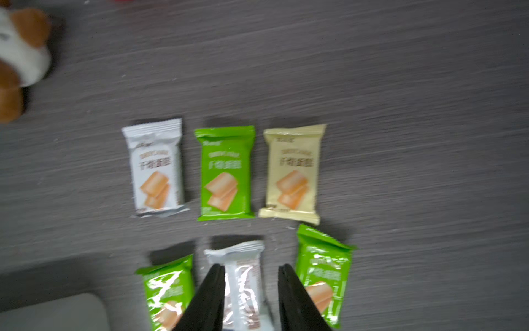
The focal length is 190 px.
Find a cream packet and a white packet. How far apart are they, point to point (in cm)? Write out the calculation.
Cream packet: at (293, 144), depth ≈ 16.7 cm
White packet: at (153, 139), depth ≈ 17.9 cm
Gap across the image ≈ 13.2 cm
Depth gap = 17.9 - 16.7 = 1.2 cm
Straight-line distance = sqrt(gap across the image^2 + depth gap^2) = sqrt(13.2^2 + 1.2^2) = 13.3 cm
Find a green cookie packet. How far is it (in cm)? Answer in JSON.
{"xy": [168, 279], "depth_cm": 17.2}
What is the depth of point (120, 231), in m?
0.191
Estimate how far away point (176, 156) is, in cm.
17.5
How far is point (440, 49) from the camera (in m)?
0.175
